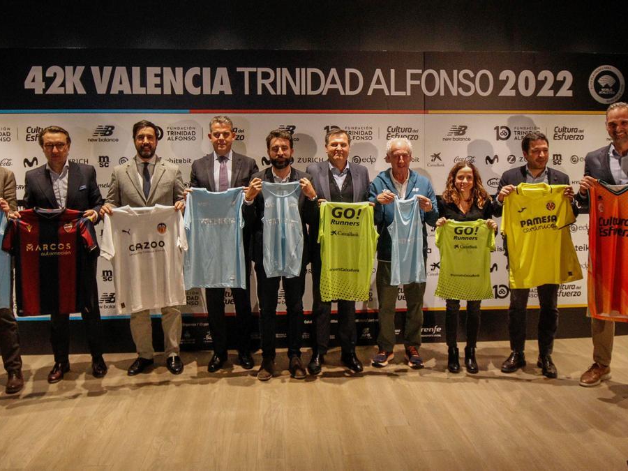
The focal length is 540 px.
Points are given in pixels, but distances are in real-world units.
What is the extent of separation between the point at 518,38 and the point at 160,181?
407 centimetres

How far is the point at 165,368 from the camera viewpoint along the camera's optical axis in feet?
15.7

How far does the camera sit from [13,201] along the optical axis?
167 inches

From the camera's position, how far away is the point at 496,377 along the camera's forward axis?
179 inches

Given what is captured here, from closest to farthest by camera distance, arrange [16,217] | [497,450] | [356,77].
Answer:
[497,450], [16,217], [356,77]

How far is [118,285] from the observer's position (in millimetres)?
4350

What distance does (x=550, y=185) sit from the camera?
4431 mm

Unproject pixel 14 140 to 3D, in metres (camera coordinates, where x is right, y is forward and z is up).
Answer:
(-2.87, 5.10, 0.91)

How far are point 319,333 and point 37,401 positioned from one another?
2.25 metres

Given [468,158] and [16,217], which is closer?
[16,217]

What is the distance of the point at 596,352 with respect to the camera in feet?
14.6

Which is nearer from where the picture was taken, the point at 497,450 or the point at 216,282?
the point at 497,450

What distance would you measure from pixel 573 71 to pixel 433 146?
1.63 m

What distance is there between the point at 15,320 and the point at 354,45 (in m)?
4.24

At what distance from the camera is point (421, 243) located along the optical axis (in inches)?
180

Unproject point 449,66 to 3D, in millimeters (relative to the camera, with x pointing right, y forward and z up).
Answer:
(1338, 5449, 1677)

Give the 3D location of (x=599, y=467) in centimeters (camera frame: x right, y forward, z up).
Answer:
(159, 309, -130)

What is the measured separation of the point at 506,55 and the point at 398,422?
3.83 metres

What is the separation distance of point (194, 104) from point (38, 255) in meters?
2.05

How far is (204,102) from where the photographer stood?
5247 millimetres

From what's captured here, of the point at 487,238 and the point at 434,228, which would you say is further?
the point at 434,228

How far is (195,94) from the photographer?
5239 millimetres

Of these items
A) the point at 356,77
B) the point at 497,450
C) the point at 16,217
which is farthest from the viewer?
the point at 356,77
